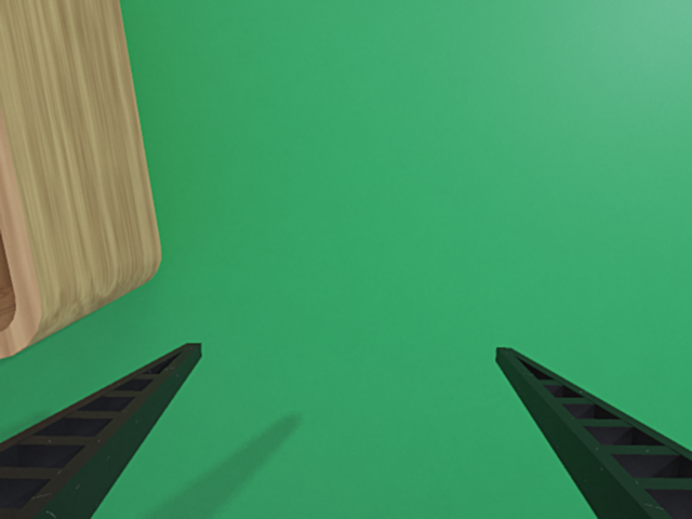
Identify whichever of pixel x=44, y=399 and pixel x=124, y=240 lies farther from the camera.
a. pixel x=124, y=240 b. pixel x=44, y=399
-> b.
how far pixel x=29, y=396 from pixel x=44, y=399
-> 0.7 cm
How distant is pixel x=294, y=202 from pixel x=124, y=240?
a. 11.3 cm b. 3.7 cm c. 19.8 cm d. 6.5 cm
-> d.
